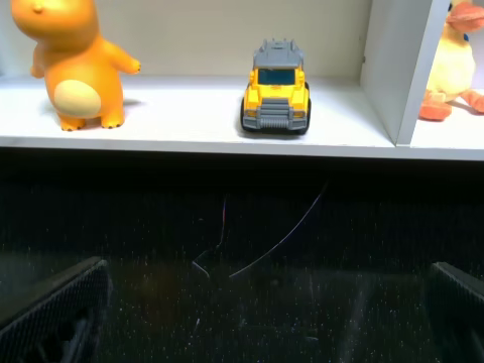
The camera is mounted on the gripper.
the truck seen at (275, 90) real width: 5.4 centimeters
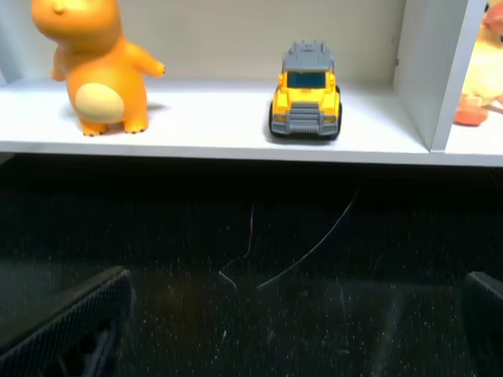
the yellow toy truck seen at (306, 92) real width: 5.5 centimeters
